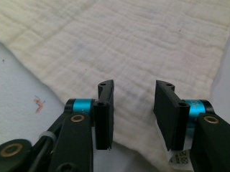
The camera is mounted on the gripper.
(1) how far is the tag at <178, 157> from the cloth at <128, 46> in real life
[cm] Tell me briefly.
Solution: Estimated: 10.0 centimetres.
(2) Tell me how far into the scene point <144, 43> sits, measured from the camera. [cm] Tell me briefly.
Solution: Approximately 14.4 centimetres.
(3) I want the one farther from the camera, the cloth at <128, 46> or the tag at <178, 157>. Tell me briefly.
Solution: The cloth is the farther one.
